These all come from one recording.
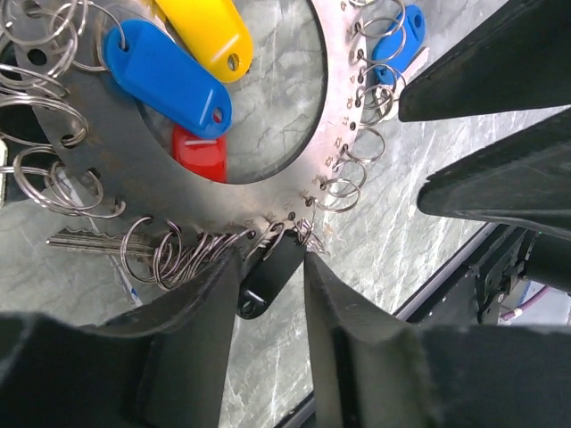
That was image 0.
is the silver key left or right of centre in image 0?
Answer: left
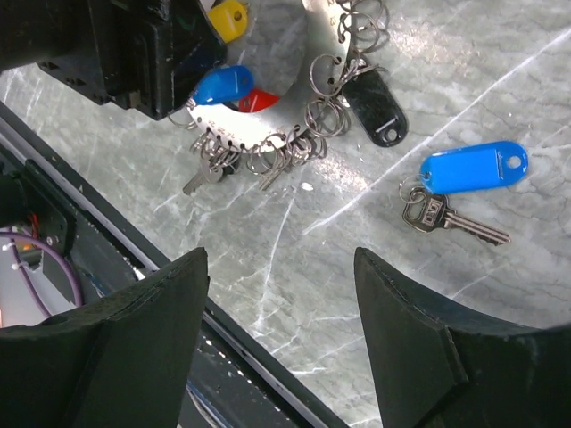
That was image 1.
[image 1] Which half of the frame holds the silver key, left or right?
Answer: right
